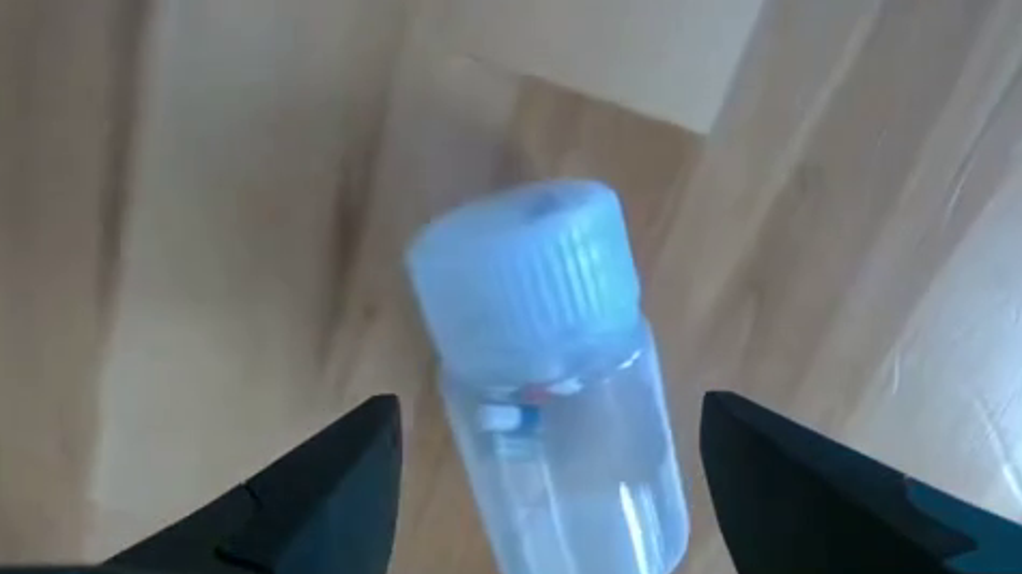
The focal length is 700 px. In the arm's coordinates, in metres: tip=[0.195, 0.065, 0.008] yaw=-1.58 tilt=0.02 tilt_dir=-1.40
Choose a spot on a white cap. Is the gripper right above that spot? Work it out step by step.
White cap: at (521, 261)
Going straight down, the gripper lands at: (563, 421)
Gap right in the picture ≈ -0.007 m
Gap up in the picture ≈ 0.026 m
Picture right, in the arm's axes = (cos(yaw), sin(yaw)) = (cos(-1.58), sin(-1.58)) = (-0.009, -1.000)
Picture up, in the arm's axes = (-sin(yaw), cos(yaw)) = (1.000, -0.009)
Move = gap right × picture right + gap up × picture up = -0.007 × (-0.009, -1.000) + 0.026 × (1.000, -0.009) = (0.026, 0.007) m
New position = tip + move = (0.195, 0.065) + (0.026, 0.007) = (0.221, 0.072) m
Distance to move = √(0.026² + 0.007²) = 0.027 m
Lined up (within 0.02 m)? 0.027 ≥ 0.02, so no
